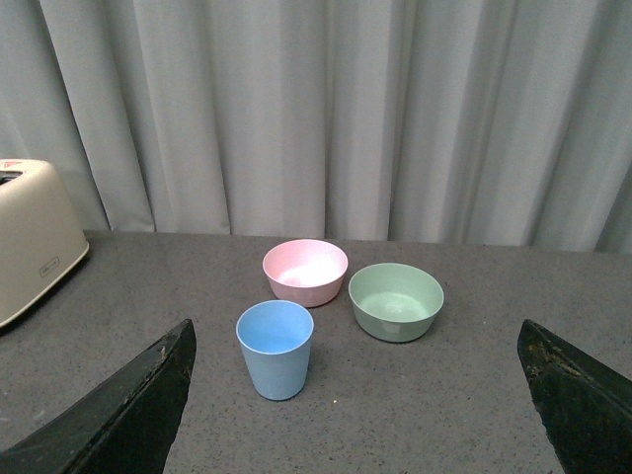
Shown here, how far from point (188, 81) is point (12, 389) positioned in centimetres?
43.0

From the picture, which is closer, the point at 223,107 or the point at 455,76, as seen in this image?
the point at 455,76

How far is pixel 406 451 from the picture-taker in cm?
35.5

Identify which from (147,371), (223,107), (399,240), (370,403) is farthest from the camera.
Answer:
(399,240)

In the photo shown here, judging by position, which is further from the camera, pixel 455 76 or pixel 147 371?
pixel 455 76

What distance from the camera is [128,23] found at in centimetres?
53.4

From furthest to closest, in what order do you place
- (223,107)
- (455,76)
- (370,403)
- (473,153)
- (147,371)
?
(473,153) > (223,107) > (455,76) > (370,403) > (147,371)

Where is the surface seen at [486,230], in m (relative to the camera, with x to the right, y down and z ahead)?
(0.305, -0.020, 0.705)

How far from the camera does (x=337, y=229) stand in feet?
2.321

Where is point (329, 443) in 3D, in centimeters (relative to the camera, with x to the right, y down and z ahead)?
(1.2, 18.6, 36.1)

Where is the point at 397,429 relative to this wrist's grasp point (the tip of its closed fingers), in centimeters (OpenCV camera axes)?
(6.9, 15.6, 27.3)

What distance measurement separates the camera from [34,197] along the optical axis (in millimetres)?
513

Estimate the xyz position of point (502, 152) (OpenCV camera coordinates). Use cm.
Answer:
(30.0, -14.4, 63.2)

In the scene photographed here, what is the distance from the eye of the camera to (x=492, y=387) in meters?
0.415

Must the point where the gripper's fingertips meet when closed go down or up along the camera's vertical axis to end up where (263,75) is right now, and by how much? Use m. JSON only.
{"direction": "up", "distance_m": 0.256}

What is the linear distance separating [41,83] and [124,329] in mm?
378

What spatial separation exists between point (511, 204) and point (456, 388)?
37.2 cm

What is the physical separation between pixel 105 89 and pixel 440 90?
0.485 m

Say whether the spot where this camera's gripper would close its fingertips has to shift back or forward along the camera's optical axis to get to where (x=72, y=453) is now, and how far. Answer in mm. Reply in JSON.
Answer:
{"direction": "back", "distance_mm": 41}

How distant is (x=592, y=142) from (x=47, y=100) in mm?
824

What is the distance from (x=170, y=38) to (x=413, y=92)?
35.2 centimetres

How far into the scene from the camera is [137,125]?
613 mm

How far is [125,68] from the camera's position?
56.9cm

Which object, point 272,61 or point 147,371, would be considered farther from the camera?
point 272,61

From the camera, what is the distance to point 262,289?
56.0 centimetres

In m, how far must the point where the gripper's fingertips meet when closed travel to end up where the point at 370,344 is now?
0.387

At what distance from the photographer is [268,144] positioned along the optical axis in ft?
1.980
